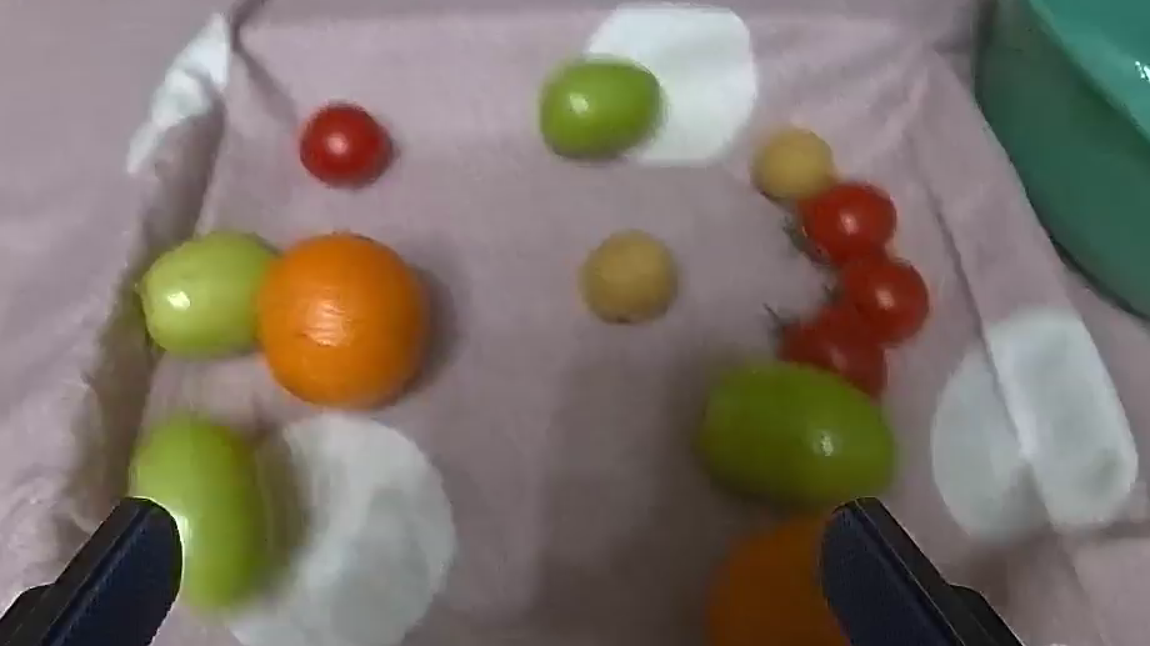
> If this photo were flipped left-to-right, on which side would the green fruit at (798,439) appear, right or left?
left
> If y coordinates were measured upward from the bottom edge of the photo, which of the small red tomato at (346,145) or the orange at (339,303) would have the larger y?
the small red tomato
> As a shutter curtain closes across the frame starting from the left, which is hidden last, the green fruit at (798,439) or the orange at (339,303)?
the green fruit
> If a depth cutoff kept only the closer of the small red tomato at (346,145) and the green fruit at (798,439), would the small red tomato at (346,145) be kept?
no
